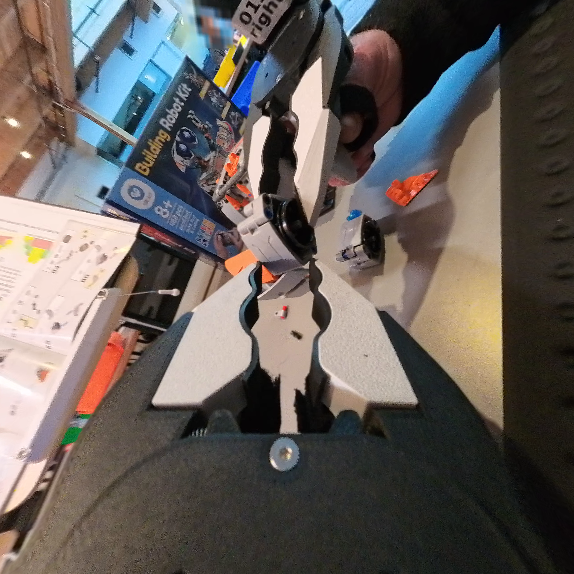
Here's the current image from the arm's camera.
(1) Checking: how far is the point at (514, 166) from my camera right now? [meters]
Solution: I'd say 0.157 m.
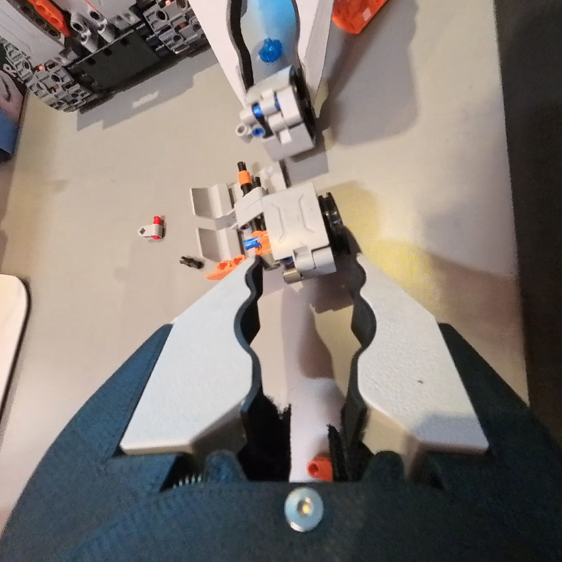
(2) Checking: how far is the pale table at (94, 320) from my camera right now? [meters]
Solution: I'd say 0.237 m.
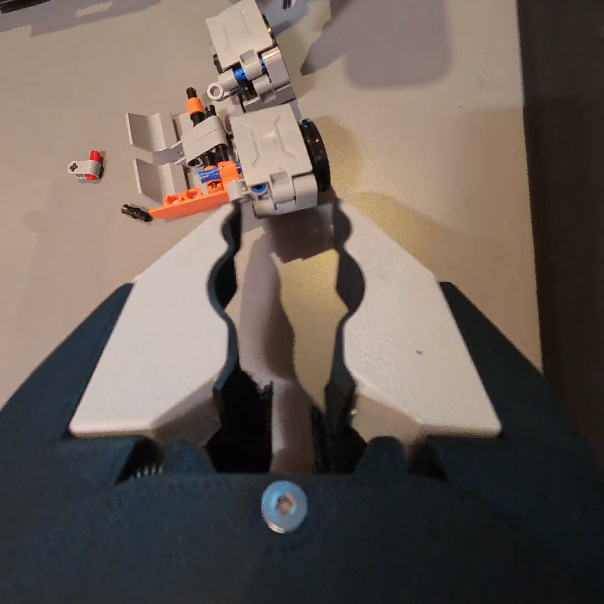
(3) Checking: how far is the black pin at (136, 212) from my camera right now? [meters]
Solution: I'd say 0.178 m.
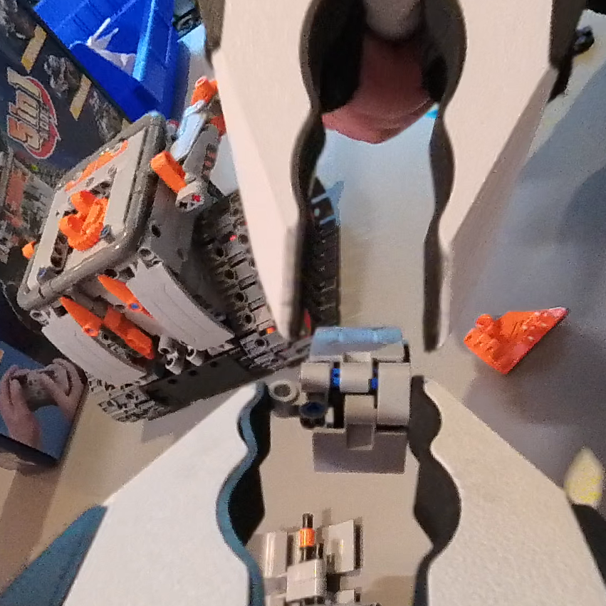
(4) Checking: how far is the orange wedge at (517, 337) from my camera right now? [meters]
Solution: I'd say 0.256 m.
